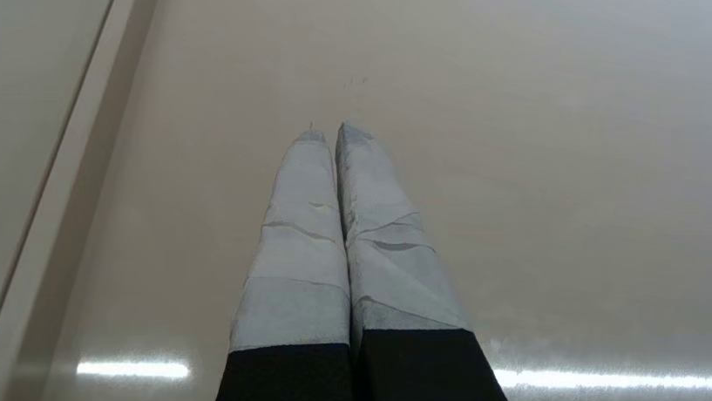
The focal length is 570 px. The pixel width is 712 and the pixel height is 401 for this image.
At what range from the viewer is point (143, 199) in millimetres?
301

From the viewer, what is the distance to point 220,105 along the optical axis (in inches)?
13.41

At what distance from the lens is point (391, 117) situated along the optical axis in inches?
13.23

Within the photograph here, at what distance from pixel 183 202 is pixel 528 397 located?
0.191 meters

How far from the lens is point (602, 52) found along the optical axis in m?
0.364

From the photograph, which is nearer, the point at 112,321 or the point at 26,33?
the point at 112,321

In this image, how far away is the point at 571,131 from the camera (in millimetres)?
330

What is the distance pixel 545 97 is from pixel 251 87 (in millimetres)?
175

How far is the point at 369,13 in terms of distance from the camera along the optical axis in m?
0.388

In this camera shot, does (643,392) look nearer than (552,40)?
Yes

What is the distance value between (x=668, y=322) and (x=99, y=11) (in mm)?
356

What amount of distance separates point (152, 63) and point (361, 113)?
0.146 metres

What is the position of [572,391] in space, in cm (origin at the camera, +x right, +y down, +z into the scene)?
(8.9, 7.9, 25.2)

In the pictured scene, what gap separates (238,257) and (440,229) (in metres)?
0.102

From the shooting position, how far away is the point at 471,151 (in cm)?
32.2

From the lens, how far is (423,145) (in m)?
0.325

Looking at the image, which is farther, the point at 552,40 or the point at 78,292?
the point at 552,40

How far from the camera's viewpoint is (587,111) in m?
0.338

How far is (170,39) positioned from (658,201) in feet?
1.006

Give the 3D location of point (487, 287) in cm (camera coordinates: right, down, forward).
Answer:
(6.0, 4.0, 27.8)

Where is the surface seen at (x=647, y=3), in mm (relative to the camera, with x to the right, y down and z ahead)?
(187, -128, 389)
